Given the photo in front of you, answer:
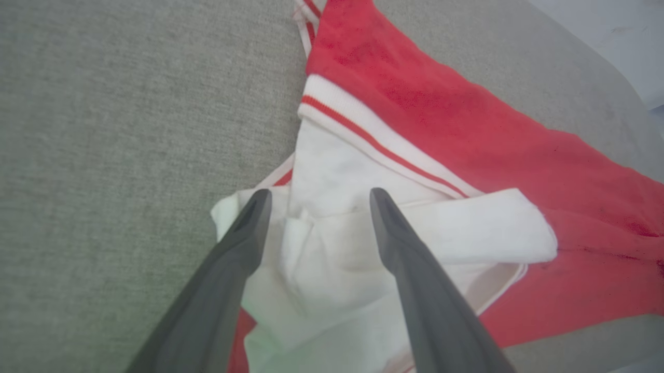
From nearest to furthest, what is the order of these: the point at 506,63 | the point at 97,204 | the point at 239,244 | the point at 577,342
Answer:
the point at 239,244 → the point at 97,204 → the point at 577,342 → the point at 506,63

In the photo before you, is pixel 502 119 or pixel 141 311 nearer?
pixel 141 311

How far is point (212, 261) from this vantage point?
69mm

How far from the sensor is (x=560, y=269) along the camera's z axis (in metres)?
0.17

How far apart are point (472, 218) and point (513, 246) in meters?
0.03

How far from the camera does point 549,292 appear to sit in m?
0.17

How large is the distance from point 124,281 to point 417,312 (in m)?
0.10

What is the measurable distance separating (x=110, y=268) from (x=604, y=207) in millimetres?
346

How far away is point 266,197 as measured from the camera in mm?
94

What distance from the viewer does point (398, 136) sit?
0.14 m

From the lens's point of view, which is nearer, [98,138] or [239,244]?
[239,244]

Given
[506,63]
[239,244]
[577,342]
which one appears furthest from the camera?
[506,63]

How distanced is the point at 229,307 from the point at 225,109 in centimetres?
8.9

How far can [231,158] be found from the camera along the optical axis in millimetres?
116

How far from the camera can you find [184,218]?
0.342ft

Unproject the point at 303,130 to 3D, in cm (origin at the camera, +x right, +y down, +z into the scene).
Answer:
(-1.3, -2.2, 12.2)

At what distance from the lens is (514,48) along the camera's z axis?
24.5 centimetres

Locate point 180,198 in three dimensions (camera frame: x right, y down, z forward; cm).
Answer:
(-6.2, 0.9, 10.5)

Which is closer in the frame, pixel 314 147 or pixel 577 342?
pixel 314 147

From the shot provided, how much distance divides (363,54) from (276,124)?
6.1cm

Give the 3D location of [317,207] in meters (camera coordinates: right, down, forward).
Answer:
(-0.006, 0.014, 0.117)

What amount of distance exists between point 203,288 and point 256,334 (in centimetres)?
4.6

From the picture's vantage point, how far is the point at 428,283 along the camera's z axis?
65mm
